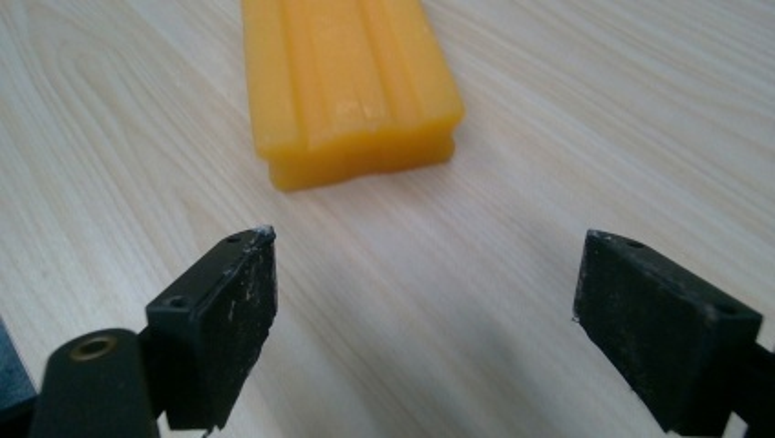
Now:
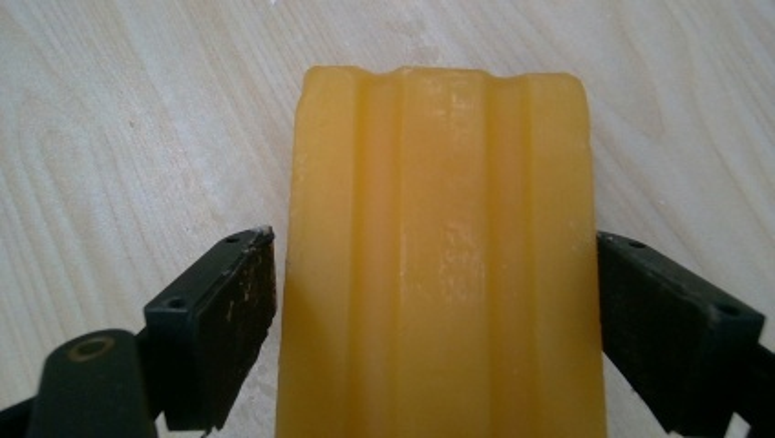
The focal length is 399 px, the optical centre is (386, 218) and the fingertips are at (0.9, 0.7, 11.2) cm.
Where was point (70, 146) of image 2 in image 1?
[97, 64]
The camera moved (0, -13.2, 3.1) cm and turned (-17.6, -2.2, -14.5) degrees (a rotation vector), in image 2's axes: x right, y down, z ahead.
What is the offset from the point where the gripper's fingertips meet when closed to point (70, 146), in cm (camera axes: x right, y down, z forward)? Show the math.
Match in image 1: (97, 64)
Lens distortion: small
Corrected for the turn = (97, 64) rotated by (17.6, 2.2, 14.5) degrees = (132, -180)
Disparity in y = -180 - 146 = -326 px
Pixels from centre = -180 - 218 = -398 px
Depth = (focal length · move down - pixels from centre · move ahead) / disparity = (399 · (-13.2) - (-398) · 3.1) / (-326) = (-5266.8 - (-1233.8)) / (-326) = -4033 / (-326) = 12.4 cm
Right of the camera ≈ -10.0 cm
Down from the camera ≈ -2.3 cm
Offset = (right, down, depth) - fingertips = (-10.0, -2.3, 12.4) - (0.9, 0.7, 11.2) = (-10.9, -3.0, 1.2) cm
Between the fingers? no
